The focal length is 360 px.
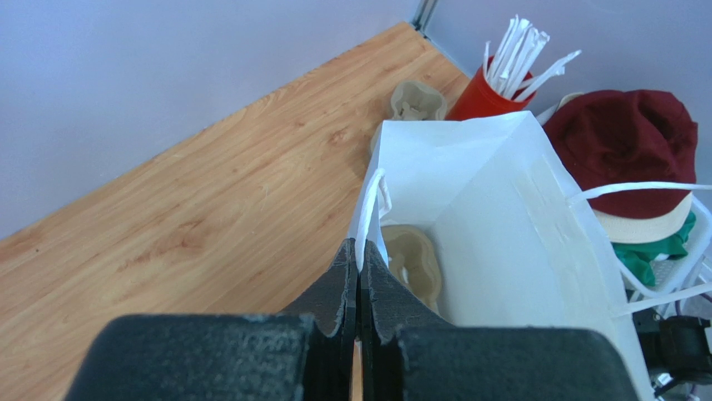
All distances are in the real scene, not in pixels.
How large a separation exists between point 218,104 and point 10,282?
373mm

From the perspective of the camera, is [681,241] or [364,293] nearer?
[364,293]

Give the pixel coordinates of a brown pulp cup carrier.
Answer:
(414, 259)

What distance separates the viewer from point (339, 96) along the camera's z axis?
0.718 metres

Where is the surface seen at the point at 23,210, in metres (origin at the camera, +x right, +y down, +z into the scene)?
(-0.451, 0.009, 0.476)

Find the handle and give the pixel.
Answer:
(372, 196)

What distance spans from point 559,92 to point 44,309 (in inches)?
38.06

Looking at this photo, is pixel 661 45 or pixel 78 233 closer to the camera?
pixel 78 233

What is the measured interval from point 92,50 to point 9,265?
0.318 meters

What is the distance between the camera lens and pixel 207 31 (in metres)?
0.478

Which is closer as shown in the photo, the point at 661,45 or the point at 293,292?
the point at 293,292

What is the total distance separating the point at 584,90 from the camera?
72.8cm

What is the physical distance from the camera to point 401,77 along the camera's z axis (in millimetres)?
777

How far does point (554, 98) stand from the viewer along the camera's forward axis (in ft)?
2.569

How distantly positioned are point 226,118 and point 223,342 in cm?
67.2

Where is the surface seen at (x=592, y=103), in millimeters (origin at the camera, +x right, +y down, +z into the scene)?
(394, -171, 609)

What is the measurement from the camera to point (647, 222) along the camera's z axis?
56.7 cm

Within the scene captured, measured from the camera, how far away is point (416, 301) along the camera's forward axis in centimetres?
8.4

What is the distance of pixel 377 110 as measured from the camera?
0.724m
